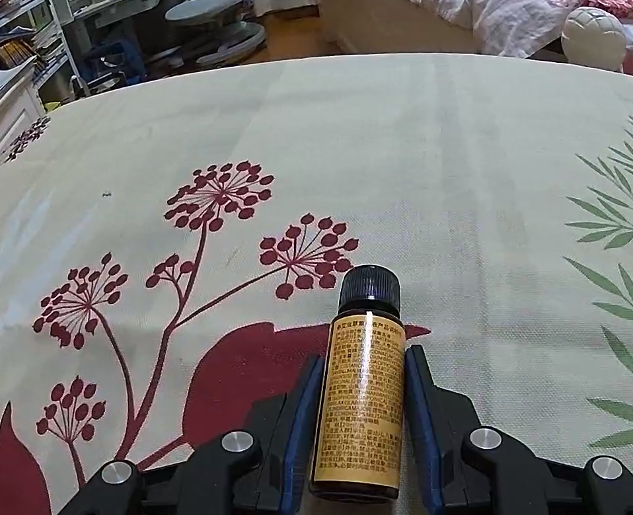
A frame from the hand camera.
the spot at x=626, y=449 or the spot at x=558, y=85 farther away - The spot at x=558, y=85
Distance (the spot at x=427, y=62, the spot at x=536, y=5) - 13.6in
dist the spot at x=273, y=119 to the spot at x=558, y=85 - 7.8in
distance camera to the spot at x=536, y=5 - 16.8in
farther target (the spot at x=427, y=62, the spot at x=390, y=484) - The spot at x=427, y=62
